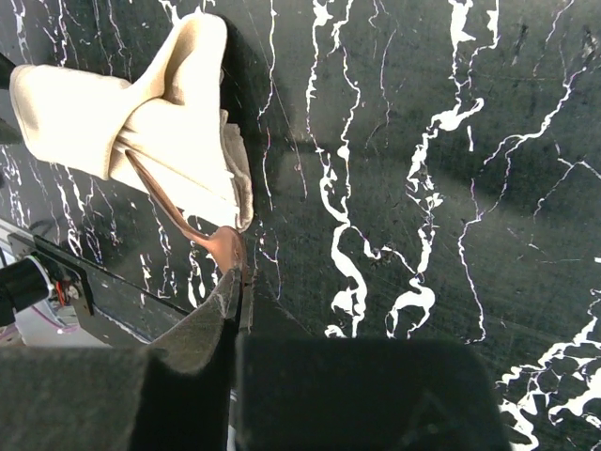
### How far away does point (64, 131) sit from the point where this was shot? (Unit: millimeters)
319

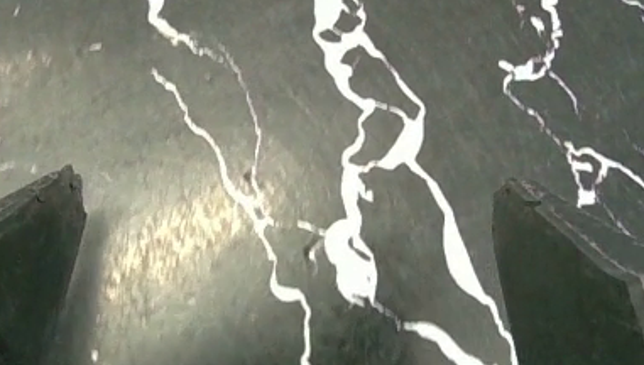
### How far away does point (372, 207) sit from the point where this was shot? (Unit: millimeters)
190

